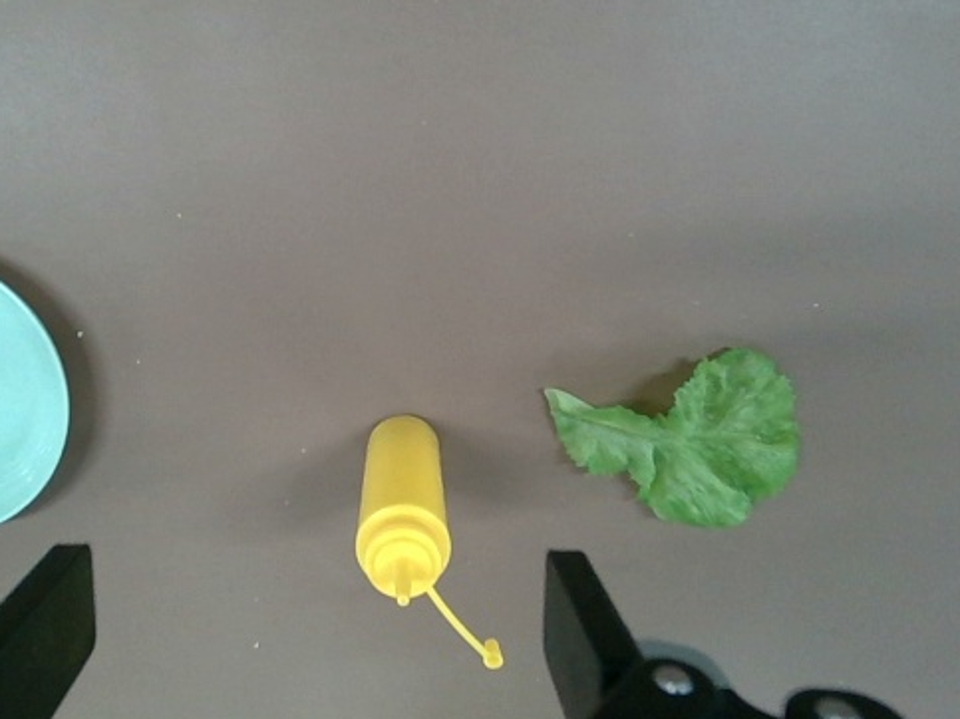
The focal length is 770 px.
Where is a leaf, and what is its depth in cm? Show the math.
Pixel: (692, 439)
Endpoints: (584, 470), (796, 423)
Apparent size = sqrt((796 - 584)^2 + (470 - 423)^2) = 217 px
Physical size ≈ 14.1 cm
Distance = focal length * physical size / apparent size = 770 * 14.1 / 217 = 50.0 cm
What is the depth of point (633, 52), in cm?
46.2
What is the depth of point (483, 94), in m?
0.470
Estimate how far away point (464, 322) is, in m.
0.499
